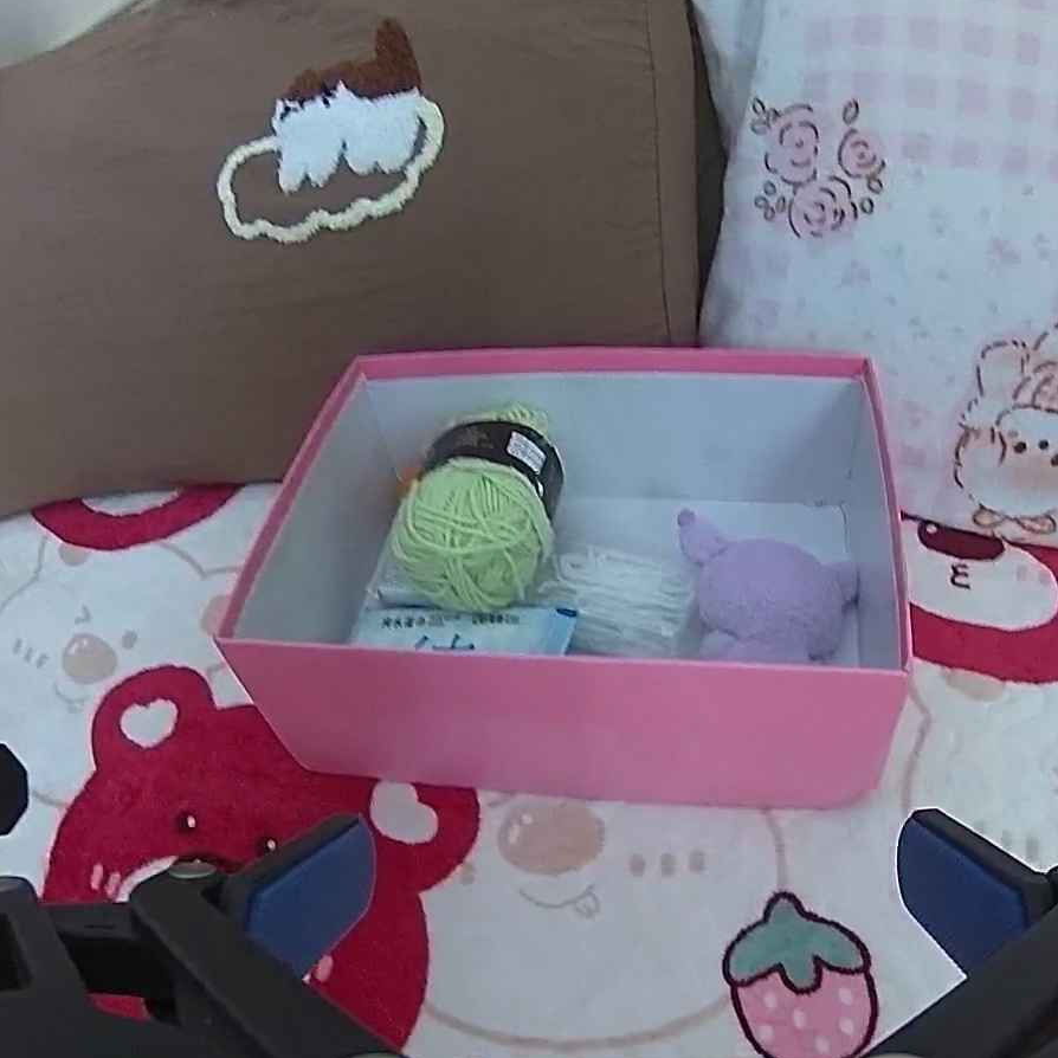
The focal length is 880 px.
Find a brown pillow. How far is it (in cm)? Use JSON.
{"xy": [313, 197], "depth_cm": 43.1}
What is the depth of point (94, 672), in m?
0.47
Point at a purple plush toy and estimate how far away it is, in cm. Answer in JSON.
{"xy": [773, 598], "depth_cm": 42.4}
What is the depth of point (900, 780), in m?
0.40
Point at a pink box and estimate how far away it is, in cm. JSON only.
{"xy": [572, 722], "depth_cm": 35.8}
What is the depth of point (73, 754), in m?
0.43
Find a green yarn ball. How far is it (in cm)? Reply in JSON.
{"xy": [472, 540], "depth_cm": 40.2}
